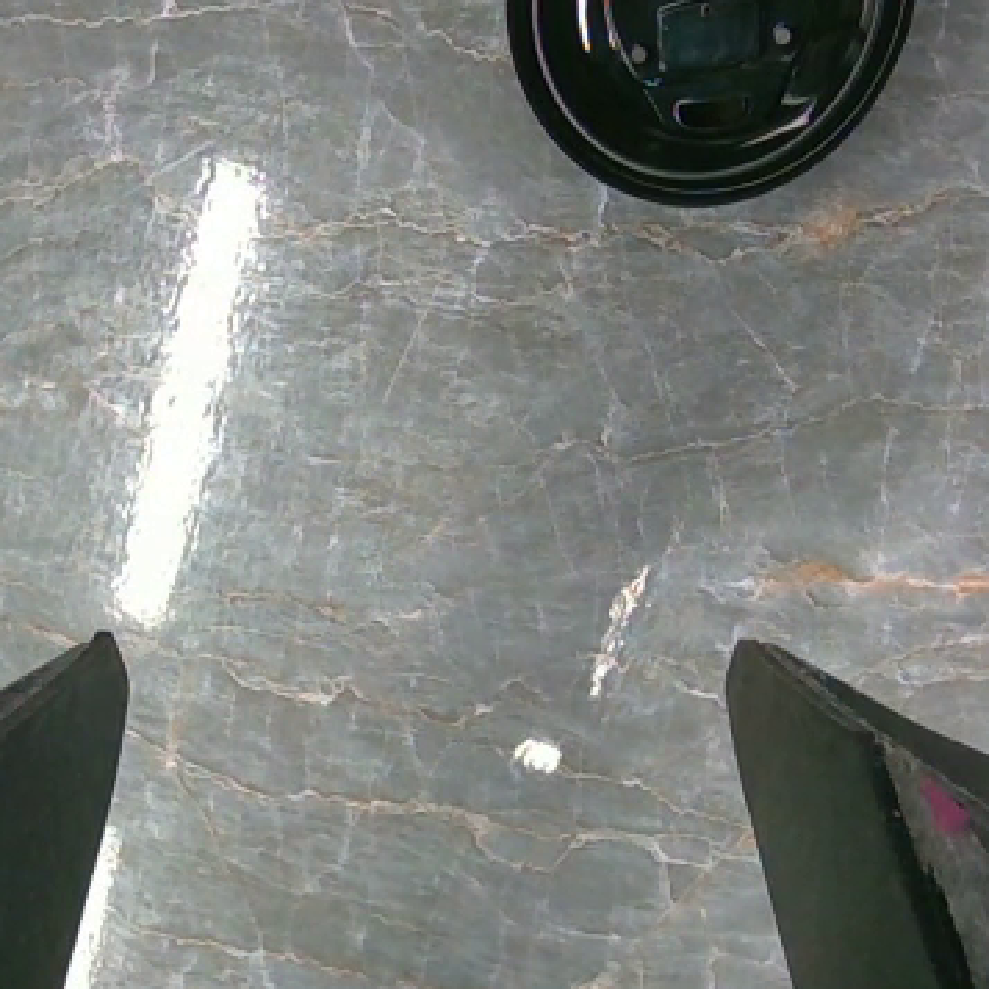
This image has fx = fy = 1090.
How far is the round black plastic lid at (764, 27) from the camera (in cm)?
24.3
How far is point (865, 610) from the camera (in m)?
0.321
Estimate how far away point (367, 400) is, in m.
0.331
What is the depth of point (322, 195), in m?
0.317
